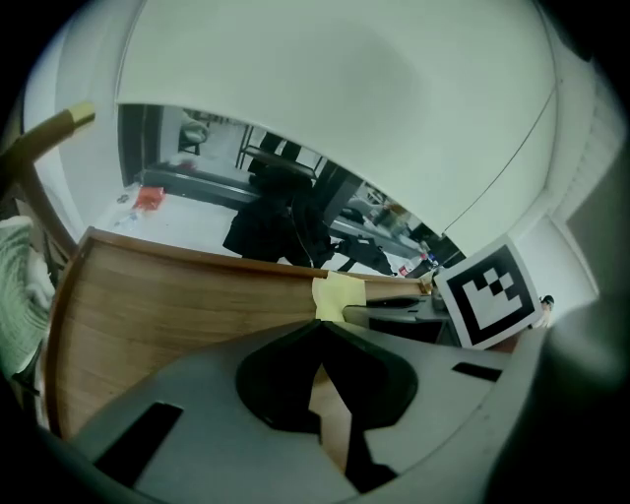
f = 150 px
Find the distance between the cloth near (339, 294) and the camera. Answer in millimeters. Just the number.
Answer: 194
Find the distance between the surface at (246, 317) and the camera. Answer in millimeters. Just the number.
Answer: 137
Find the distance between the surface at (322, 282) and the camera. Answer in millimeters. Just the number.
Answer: 201
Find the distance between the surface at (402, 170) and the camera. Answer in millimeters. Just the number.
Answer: 481
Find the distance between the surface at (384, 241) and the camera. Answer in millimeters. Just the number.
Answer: 1074
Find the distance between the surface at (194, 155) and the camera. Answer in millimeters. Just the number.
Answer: 662
